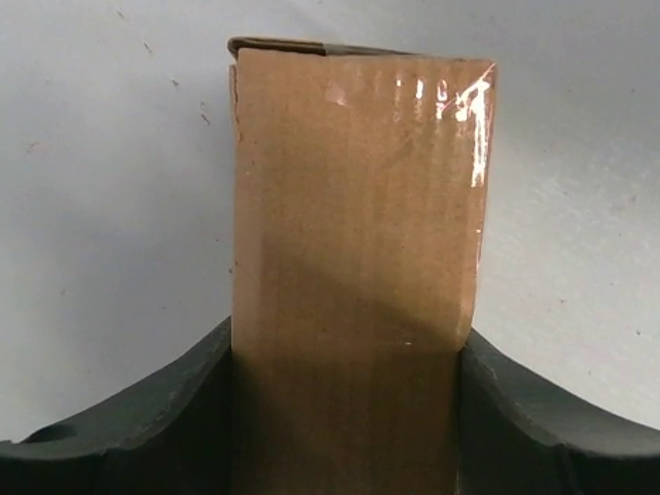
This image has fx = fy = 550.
- Looking at this photo, what's the depth of the spot at pixel <320, 364>? Reply in plain English.
- It's about 4.5 inches away.
- Report the depth difference of the spot at pixel <381, 102> with respect to the spot at pixel <95, 468>. Reply in plain English.
- It's 1.8 inches deeper.
- Depth estimate for the spot at pixel <136, 231>, please. Reply in plain English.
- The depth is 8.4 inches.
- Tell me the distance from the camera to the spot at pixel <648, 364>. Reply in plain English.
- 8.2 inches, roughly.
- closest to cam between the spot at pixel <470, 168> and the spot at pixel <79, 124>? Reply in plain English.
- The spot at pixel <470, 168> is the nearer one.
